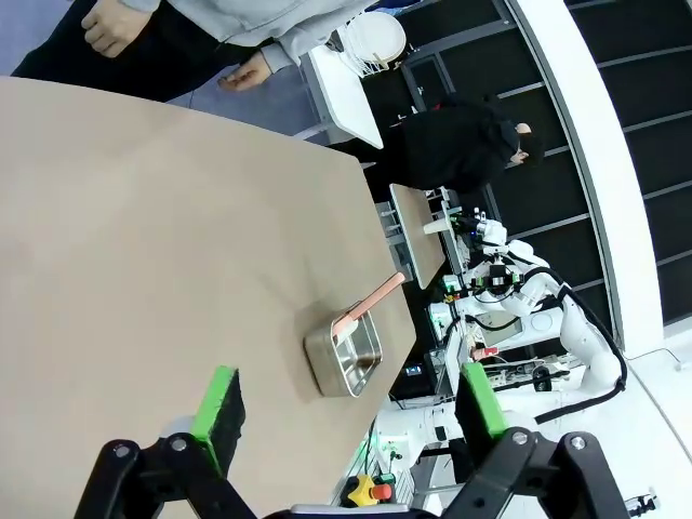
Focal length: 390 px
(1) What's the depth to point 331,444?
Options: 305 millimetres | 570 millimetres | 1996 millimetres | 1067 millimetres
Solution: 570 millimetres
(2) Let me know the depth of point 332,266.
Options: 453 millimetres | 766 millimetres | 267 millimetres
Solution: 766 millimetres
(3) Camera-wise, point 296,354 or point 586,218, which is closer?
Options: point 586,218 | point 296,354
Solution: point 296,354
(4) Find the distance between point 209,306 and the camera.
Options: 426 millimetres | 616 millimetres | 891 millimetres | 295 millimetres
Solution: 426 millimetres
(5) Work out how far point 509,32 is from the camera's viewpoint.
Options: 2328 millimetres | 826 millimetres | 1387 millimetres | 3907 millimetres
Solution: 3907 millimetres
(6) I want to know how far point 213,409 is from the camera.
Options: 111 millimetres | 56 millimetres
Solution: 111 millimetres
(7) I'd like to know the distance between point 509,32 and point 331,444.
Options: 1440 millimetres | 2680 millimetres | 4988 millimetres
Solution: 4988 millimetres
